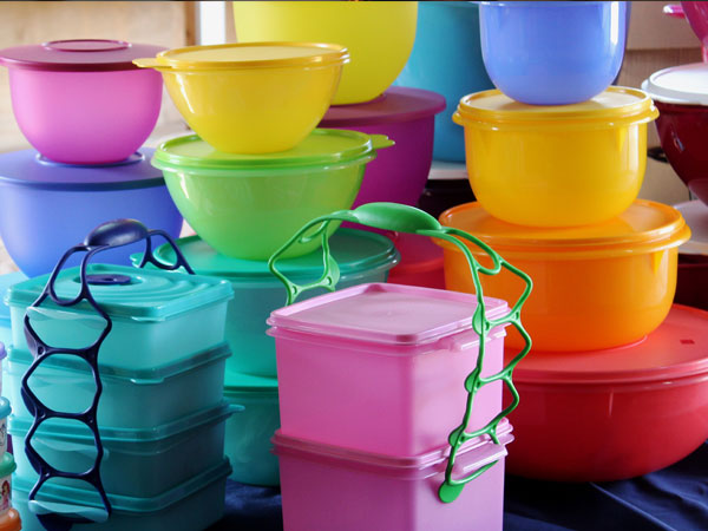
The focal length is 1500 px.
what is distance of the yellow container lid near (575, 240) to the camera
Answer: Looks like 1.330 meters.
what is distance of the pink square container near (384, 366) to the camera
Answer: Looks like 1.146 meters.
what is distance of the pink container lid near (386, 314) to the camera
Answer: Looks like 1.192 meters.
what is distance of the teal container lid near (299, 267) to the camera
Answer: Looks like 1.358 meters.
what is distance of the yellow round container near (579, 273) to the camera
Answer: Looks like 1.336 meters.
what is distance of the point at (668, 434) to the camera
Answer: Looks like 1.339 meters.
